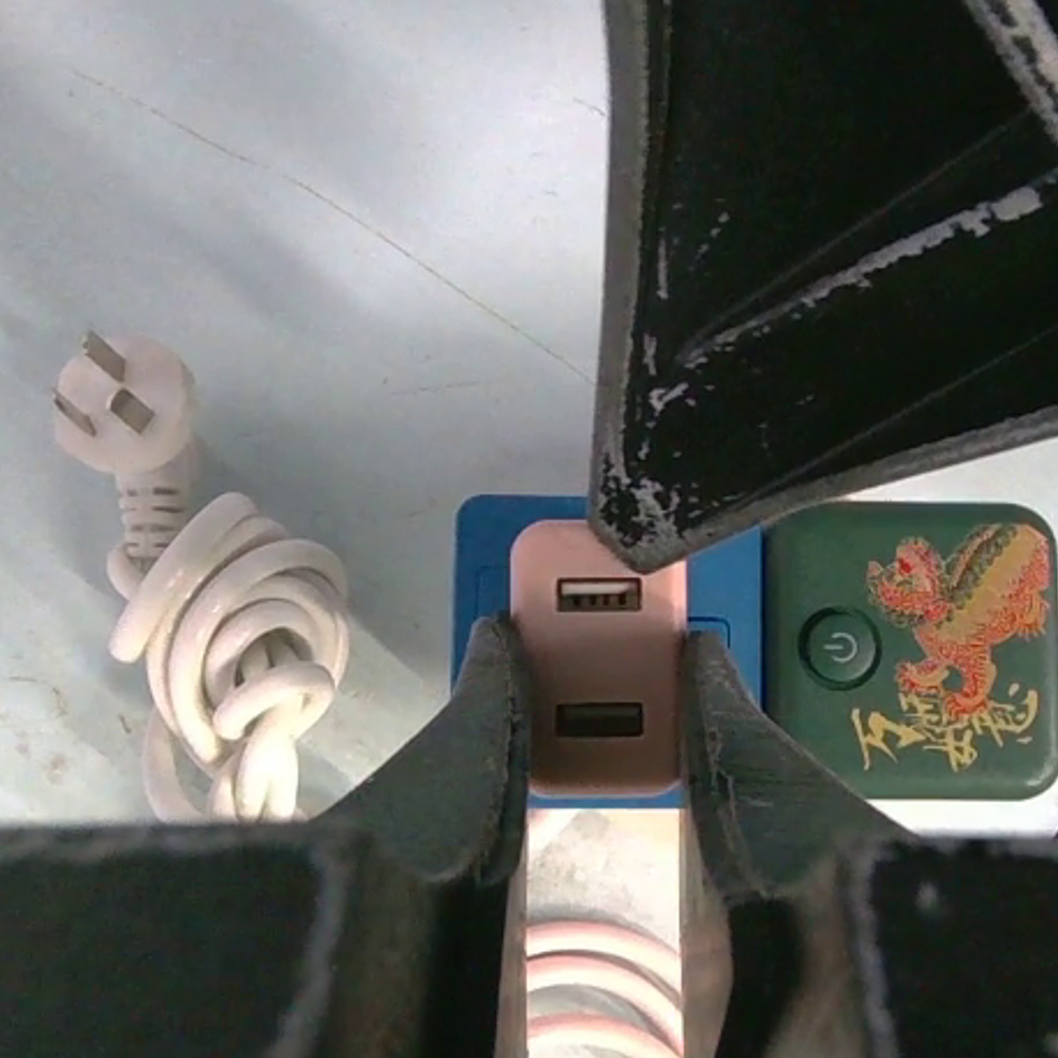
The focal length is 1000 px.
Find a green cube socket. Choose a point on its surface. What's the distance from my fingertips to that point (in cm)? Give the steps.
Where the fingertips would meet: at (619, 652), depth ≈ 14.9 cm
Green cube socket: at (911, 587), depth ≈ 18.7 cm
Ahead = object depth - fingertip depth = 18.7 - 14.9 = 3.8 cm
Right of the fingertips ≈ 5.4 cm
Down from the fingertips ≈ -0.7 cm
Distance = sqrt(ahead^2 + right^2 + down^2) = sqrt(3.8^2 + 5.4^2 + (-0.7)^2) = 6.6 cm
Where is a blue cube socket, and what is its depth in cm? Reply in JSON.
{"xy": [726, 571], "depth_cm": 18.5}
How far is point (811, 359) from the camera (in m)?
0.109
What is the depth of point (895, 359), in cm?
10.6
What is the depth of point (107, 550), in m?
0.271
